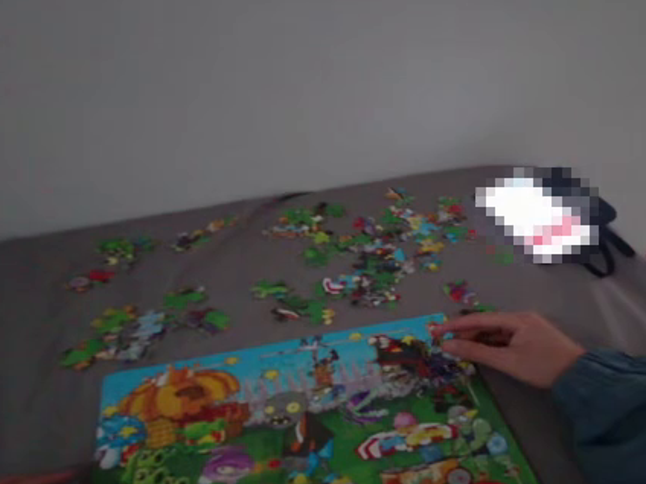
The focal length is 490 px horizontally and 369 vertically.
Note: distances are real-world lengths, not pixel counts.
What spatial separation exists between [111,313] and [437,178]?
16.28 inches

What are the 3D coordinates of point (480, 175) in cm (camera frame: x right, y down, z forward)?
(20.4, -11.6, 61.3)

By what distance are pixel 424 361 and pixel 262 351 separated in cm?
14.5

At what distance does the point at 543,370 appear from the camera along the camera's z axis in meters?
0.347

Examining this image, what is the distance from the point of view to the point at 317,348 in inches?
17.44

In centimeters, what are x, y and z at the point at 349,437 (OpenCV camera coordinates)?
(2.1, 20.3, 37.0)

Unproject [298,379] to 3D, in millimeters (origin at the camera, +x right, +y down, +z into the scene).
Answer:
(-18, 156, 419)

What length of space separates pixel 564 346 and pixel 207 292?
33.8 cm

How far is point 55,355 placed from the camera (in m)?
0.466

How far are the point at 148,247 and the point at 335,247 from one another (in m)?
0.194

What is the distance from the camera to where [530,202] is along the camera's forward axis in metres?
0.581

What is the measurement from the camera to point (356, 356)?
16.96 inches

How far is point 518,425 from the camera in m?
0.356

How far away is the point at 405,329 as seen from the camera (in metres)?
0.450

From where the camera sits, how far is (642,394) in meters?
0.287

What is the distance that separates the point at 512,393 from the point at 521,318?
87 millimetres

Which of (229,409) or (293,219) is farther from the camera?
(293,219)

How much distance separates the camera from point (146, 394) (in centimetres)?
42.2

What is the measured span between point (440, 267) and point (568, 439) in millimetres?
251
